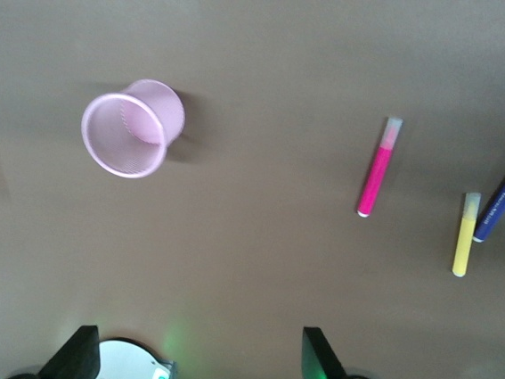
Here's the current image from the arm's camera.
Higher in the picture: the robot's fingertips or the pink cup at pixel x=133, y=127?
the pink cup at pixel x=133, y=127
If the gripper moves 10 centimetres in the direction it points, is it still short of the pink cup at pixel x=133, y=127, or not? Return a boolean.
true
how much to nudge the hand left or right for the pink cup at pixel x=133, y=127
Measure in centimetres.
left by 10.6 centimetres
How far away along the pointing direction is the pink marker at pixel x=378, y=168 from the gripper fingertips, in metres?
0.271 metres
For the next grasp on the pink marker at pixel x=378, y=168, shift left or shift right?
right
